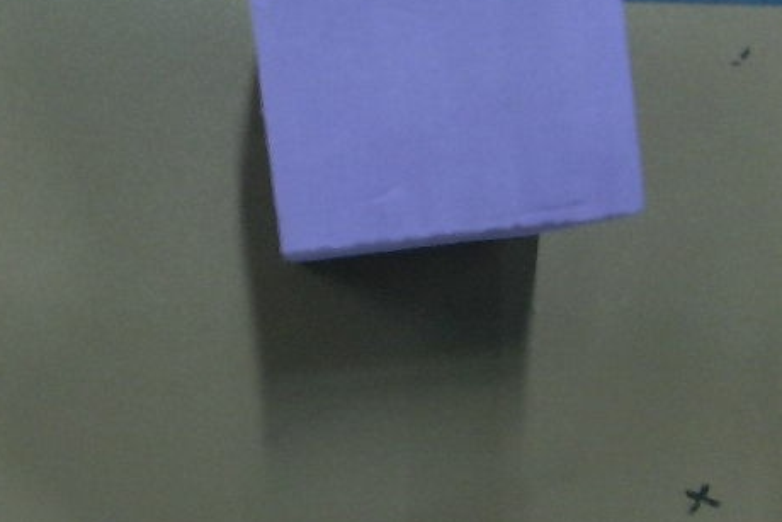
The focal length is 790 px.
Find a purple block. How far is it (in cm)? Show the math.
Position in the image: (441, 29)
Endpoints: (260, 78), (625, 37)
Apparent span = sqrt((625 - 260)^2 + (78 - 37)^2) = 367 px
True span: about 5.9 cm
Depth = focal length * true span / apparent span = 790 * 5.9 / 367 = 12.7 cm
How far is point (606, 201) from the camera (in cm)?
12.7
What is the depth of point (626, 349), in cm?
18.9
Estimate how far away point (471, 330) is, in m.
0.187
